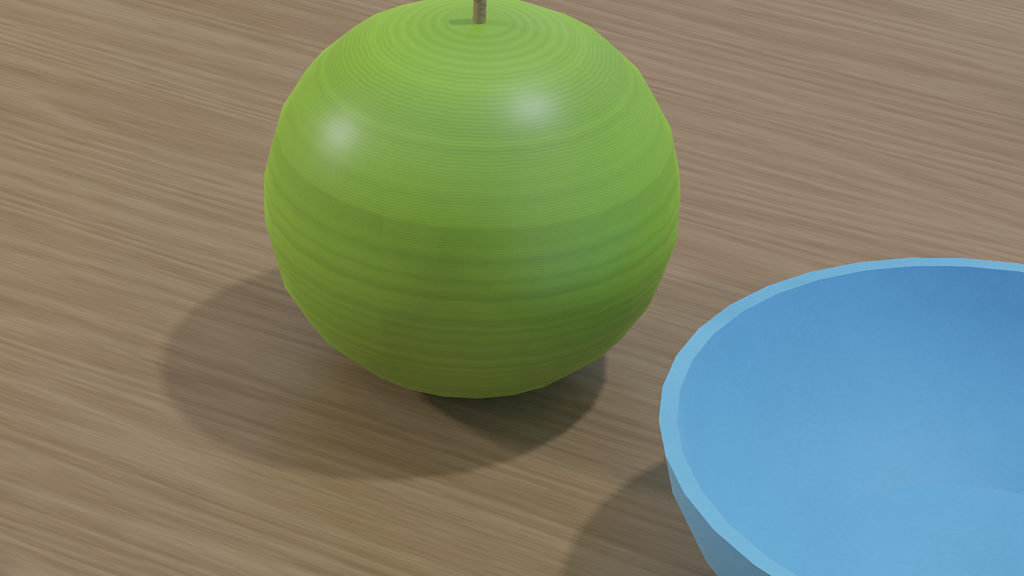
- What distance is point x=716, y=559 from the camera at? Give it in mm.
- ~377 millimeters.
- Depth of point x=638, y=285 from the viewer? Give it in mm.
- ~441 millimeters.
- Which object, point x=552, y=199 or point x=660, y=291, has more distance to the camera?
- Point x=660, y=291.
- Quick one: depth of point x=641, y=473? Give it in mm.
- ~446 millimeters.
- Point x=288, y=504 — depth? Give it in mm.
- ~434 millimeters.
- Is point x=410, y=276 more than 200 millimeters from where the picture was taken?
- Yes.
